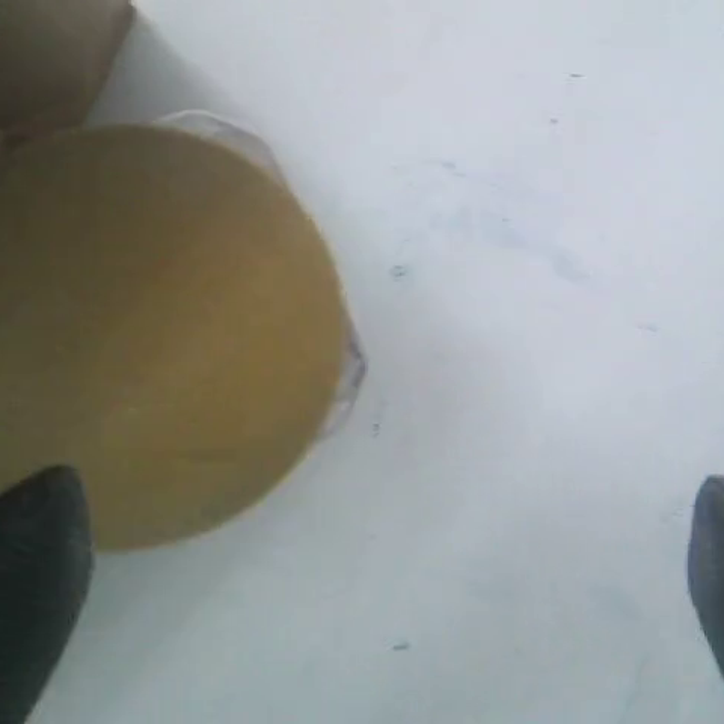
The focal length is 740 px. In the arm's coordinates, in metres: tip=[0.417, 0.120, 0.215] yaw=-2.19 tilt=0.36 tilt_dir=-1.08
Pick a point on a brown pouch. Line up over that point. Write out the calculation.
Brown pouch: pixel (26, 64)
Spot straight below the gripper: (302, 386)
Gap right in the image ≈ -0.088 m
Gap up in the image ≈ 0.104 m
Image right, in the arm's axes = (cos(yaw), sin(yaw)) = (cos(-2.19), sin(-2.19)) = (-0.580, -0.814)
Image up, in the arm's axes = (-sin(yaw), cos(yaw)) = (0.814, -0.580)
Move = gap right * image right + gap up * image up = -0.088 * (-0.580, -0.814) + 0.104 * (0.814, -0.580) = (0.136, 0.011) m
New position = tip + move = (0.417, 0.120) + (0.136, 0.011) = (0.553, 0.131) m
Length of the move = sqrt(0.136^2 + 0.011^2) = 0.136 m
Lined up already (within 0.02 m)? 0.136 >= 0.02, so no
